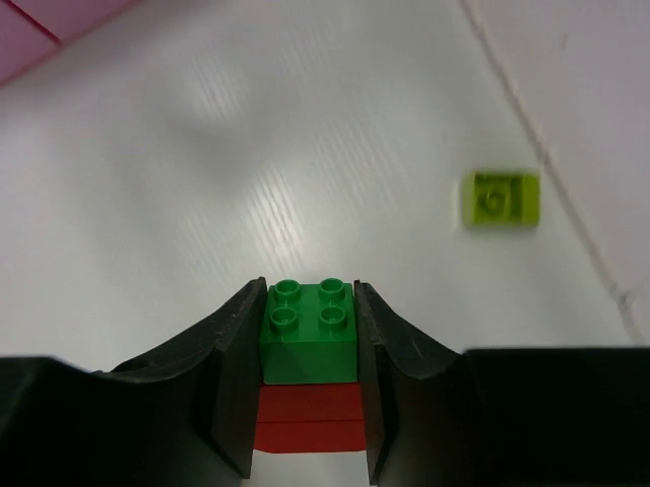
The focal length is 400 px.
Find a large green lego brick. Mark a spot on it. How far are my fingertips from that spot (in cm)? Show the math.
Where the fingertips would meet: pixel (310, 293), depth ≈ 14.9 cm
Large green lego brick: pixel (308, 337), depth ≈ 12.2 cm
Ahead = object depth - fingertip depth = 12.2 - 14.9 = -2.7 cm
Right of the fingertips ≈ 0.0 cm
Down from the fingertips ≈ 1.0 cm
Total distance = √(ahead² + right² + down²) = √((-2.7)² + 0.0² + 1.0²) = 2.9 cm
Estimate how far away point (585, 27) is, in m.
0.25
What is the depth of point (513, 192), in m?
0.24
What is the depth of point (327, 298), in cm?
13.6
